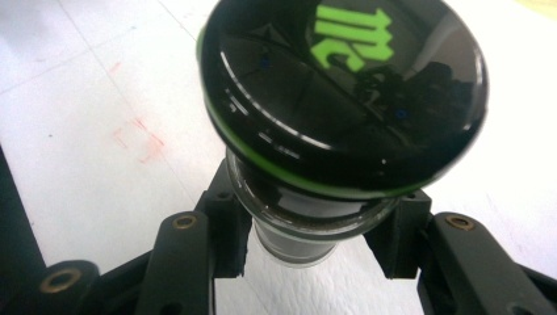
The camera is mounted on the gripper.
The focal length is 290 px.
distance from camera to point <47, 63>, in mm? Maybe 291mm.
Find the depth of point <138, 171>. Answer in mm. 235mm, roughly.
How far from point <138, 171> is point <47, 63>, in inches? approx 6.8in
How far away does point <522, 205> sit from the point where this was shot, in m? Approximately 0.212m.
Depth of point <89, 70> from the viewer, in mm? Looks like 286mm.
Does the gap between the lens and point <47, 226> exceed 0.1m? Yes
